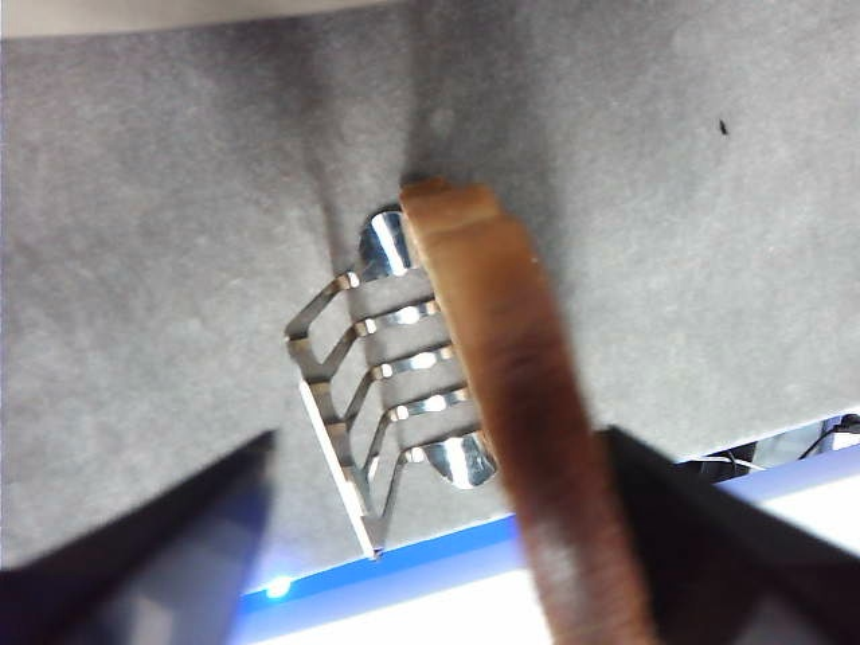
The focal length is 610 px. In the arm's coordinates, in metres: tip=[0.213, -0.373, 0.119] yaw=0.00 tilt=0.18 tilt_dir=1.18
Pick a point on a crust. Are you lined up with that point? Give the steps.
Crust: pixel (497, 336)
Where the gripper would land: (420, 340)
Error right in the picture ≈ 0.008 m
Error up in the picture ≈ 0.031 m
Picture right, in the arm's axes = (cos(yaw), sin(yaw)) = (cos(0.00), sin(0.00)) = (1.000, 0.000)
Picture up, in the arm's axes = (-sin(yaw), cos(yaw)) = (0.000, 1.000)
Move = error right · picture right + error up · picture up = 0.008 · (1.000, 0.000) + 0.031 · (0.000, 1.000) = (0.008, 0.031) m
Goal = tip + move = (0.213, -0.373) + (0.008, 0.031) = (0.221, -0.342) m
Length of the move = √(0.008² + 0.031²) = 0.032 m
Lined up (within 0.02 m)? 0.032 ≥ 0.02, so no
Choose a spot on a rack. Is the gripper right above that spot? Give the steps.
Rack: pixel (430, 403)
Where the gripper would land: (420, 340)
Error right in the picture ≈ 0.004 m
Error up in the picture ≈ -0.026 m
Picture right, in the arm's axes = (cos(yaw), sin(yaw)) = (cos(0.00), sin(0.00)) = (1.000, 0.000)
Picture up, in the arm's axes = (-sin(yaw), cos(yaw)) = (0.000, 1.000)
Move = error right · picture right + error up · picture up = 0.004 · (1.000, 0.000) + (-0.026) · (0.000, 1.000) = (0.004, -0.026) m
Goal = tip + move = (0.213, -0.373) + (0.004, -0.026) = (0.217, -0.399) m
Length of the move = √(0.004² + (-0.026)²) = 0.026 m
Lined up (within 0.02 m)? 0.026 ≥ 0.02, so no
